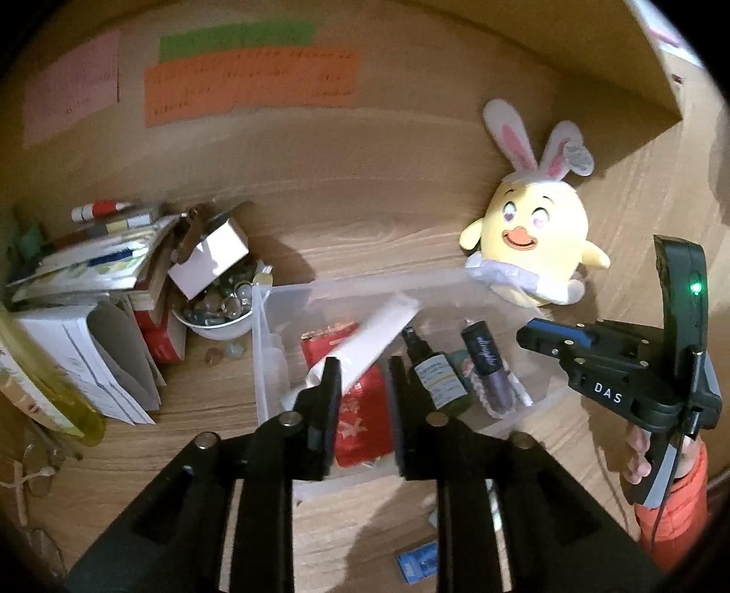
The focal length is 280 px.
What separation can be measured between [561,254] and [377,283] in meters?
0.228

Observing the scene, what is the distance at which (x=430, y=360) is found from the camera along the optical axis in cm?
22.2

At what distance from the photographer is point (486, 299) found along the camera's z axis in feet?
1.048

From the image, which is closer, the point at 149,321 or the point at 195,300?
the point at 149,321

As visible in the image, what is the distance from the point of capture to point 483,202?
0.379m

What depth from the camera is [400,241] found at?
0.374 metres

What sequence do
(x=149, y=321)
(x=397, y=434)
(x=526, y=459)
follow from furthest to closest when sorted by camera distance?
1. (x=149, y=321)
2. (x=397, y=434)
3. (x=526, y=459)

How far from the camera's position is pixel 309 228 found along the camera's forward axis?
1.024 ft

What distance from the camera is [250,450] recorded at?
0.063 m

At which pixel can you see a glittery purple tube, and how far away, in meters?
(490, 369), 0.219 meters

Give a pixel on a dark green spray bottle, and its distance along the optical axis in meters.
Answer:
[436,373], 0.213 meters

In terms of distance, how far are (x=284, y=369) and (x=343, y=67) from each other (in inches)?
11.62

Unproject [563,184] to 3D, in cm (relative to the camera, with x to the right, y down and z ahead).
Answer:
(25.5, -14.1, 27.1)

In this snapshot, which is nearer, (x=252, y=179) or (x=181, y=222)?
(x=181, y=222)

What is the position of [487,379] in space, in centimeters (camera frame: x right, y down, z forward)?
(10.7, 7.4, 21.9)

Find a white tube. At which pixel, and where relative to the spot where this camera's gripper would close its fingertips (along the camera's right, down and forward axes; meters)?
(365, 346), offset (0.001, 0.007, 0.093)

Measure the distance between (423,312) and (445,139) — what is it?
21.1 cm

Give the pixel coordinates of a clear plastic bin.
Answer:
(262, 346)

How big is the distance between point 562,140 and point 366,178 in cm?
28.7

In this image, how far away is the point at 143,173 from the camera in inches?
7.55

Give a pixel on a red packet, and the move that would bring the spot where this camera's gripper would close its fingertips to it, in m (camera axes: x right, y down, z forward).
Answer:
(360, 410), offset (-0.003, 0.049, 0.058)

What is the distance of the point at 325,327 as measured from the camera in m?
0.261
